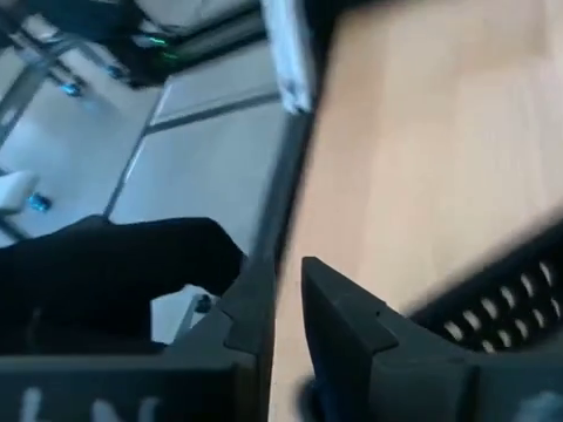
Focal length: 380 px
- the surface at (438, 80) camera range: 10in
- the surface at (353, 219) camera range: 9in
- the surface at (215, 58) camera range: 16in
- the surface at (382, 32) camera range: 11in
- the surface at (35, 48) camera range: 111in
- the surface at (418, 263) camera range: 8in
